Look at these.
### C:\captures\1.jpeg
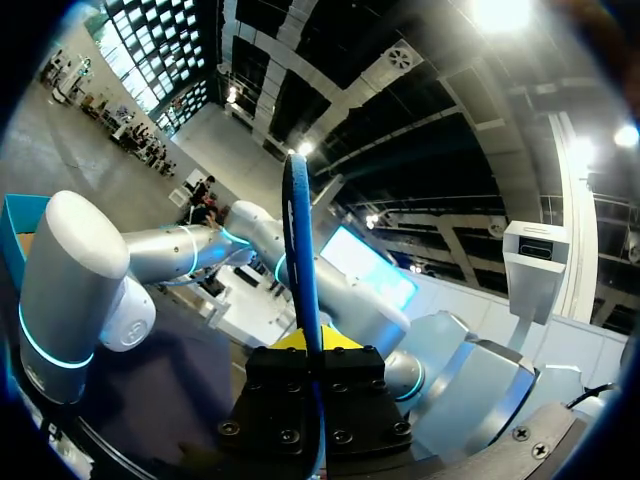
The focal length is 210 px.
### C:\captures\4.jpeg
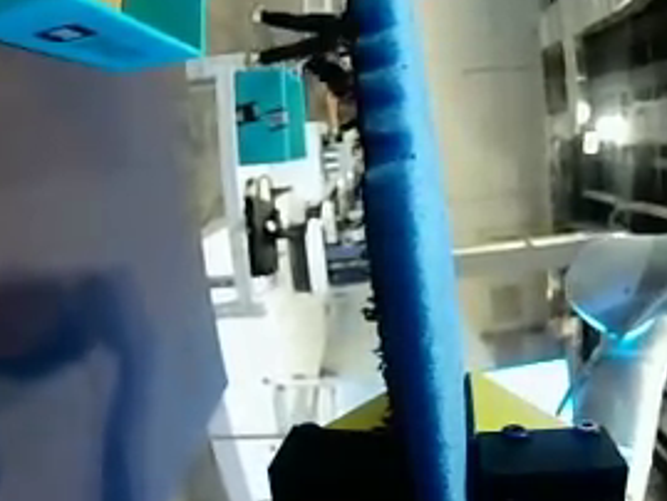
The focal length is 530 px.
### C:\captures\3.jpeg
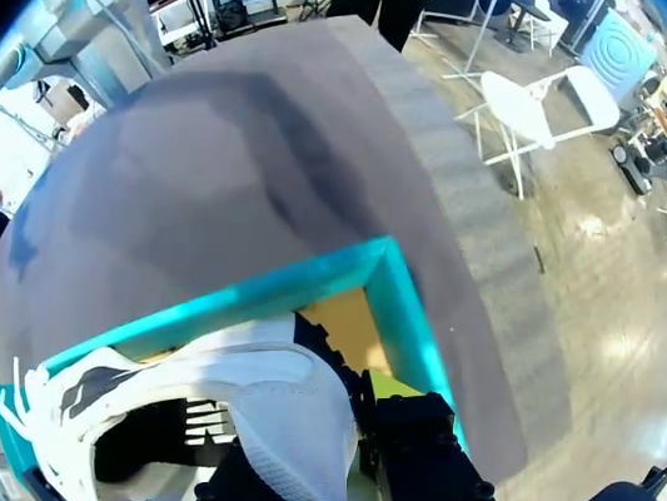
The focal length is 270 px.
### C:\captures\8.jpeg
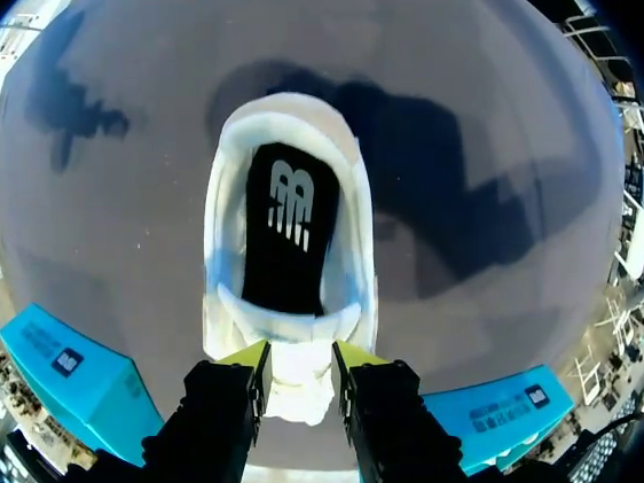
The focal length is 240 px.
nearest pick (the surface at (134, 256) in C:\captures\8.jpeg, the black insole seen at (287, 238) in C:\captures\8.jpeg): black insole seen at (287, 238) in C:\captures\8.jpeg
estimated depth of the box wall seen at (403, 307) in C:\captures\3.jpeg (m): 0.14
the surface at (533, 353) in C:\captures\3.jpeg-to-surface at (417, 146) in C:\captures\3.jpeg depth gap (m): 0.09
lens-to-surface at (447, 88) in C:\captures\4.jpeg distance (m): 7.88
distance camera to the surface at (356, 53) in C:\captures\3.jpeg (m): 0.42
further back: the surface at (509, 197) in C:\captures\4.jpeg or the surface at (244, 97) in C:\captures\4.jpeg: surface at (509, 197) in C:\captures\4.jpeg
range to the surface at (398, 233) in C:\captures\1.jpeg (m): 7.64
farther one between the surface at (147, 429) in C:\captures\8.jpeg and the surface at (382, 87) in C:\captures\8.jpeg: surface at (147, 429) in C:\captures\8.jpeg
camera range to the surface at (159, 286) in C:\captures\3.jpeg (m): 0.29
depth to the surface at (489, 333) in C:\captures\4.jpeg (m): 7.82
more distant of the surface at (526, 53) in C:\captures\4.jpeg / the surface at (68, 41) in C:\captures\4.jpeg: surface at (526, 53) in C:\captures\4.jpeg
